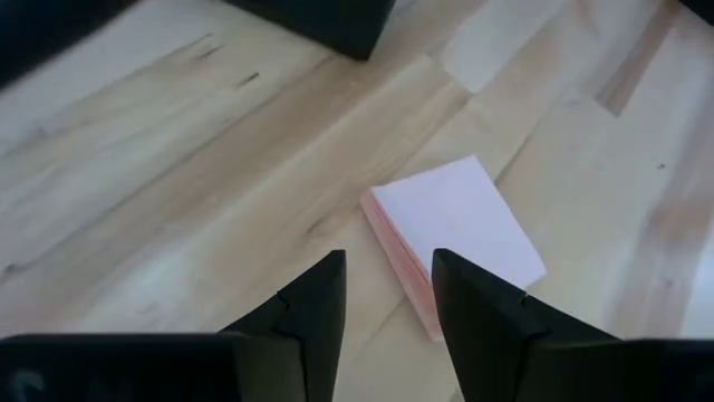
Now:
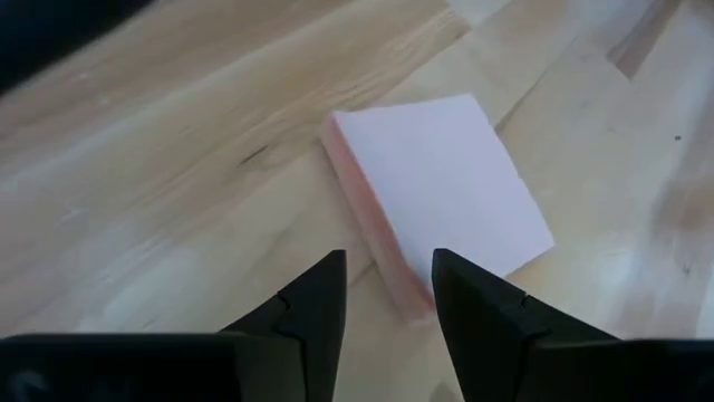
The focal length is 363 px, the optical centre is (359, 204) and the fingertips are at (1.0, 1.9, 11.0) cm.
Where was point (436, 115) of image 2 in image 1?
[447, 180]
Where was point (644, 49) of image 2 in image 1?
[631, 85]
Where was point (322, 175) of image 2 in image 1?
[364, 235]
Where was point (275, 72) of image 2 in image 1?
[323, 158]
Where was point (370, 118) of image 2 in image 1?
[397, 191]
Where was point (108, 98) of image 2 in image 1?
[216, 195]
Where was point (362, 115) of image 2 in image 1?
[390, 189]
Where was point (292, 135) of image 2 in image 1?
[339, 207]
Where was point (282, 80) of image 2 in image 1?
[329, 165]
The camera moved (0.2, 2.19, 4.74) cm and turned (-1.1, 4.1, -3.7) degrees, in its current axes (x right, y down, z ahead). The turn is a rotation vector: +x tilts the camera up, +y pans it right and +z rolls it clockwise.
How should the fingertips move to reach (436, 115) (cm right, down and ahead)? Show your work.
Same point in image 1: (447, 180)
Lens distortion: small
Without the rotation = (447, 180) rotated by (1.1, -4.1, 3.7) degrees = (422, 178)
Disparity in y = 178 − 115 = 63 px
Pixels from centre = 178 − 204 = -26 px
Depth = (focal length × move down − pixels from centre × move ahead) ÷ disparity = (363 × 2.19 − (-26) × 4.74) ÷ 63 = (794.97 − (-123.24)) ÷ 63 = 918.21 ÷ 63 = 14.6 cm
Right of the camera = (x − centre x) × depth ÷ focal length = (436 − 359) × 14.6 ÷ 363 = 3.1 cm
Down from the camera = (y − centre y) × depth ÷ focal length = (115 − 204) × 14.6 ÷ 363 = -3.6 cm
From the fingertips = (right, down, depth) − fingertips = (3.1, -3.6, 14.6) − (1.0, 1.9, 11.0) = (2.1, -5.5, 3.6) cm
If I closed now, would that point be between the fingertips? no
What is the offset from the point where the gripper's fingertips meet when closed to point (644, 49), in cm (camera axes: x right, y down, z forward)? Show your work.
Same point in image 1: (631, 85)
Lens distortion: small
Without the rotation = (631, 85) rotated by (1.1, -4.1, 3.7) degrees = (601, 100)
Disparity in y = 100 − 49 = 51 px
Pixels from centre = 100 − 204 = -104 px
Depth = (focal length × move down − pixels from centre × move ahead) ÷ disparity = (363 × 2.19 − (-104) × 4.74) ÷ 51 = (794.97 − (-492.96)) ÷ 51 = 1287.93 ÷ 51 = 25.3 cm
Right of the camera ≈ 20.2 cm
Down from the camera ≈ -11.0 cm
From the fingertips = (right, down, depth) − fingertips = (20.2, -11.0, 25.3) − (1.0, 1.9, 11.0) = (19.2, -12.9, 14.3) cm
If I closed now, would that point be between the fingertips? no
